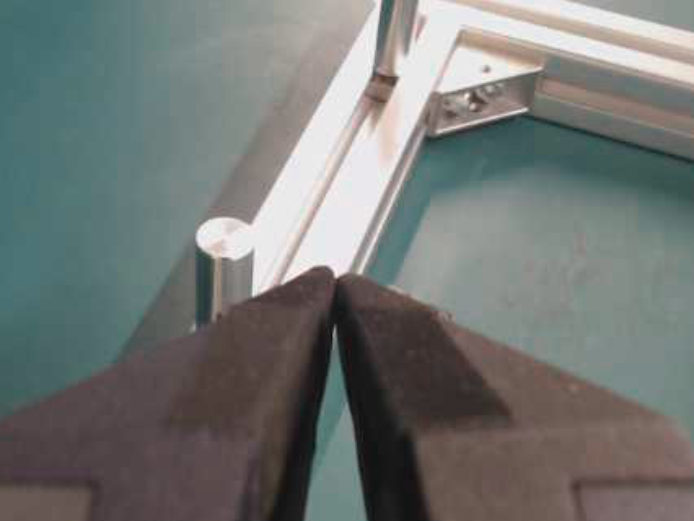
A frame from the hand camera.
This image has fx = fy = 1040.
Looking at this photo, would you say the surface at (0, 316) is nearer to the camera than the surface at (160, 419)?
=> no
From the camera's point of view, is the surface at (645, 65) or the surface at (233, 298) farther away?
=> The surface at (645, 65), by depth.
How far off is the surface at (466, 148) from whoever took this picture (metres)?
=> About 0.353m.
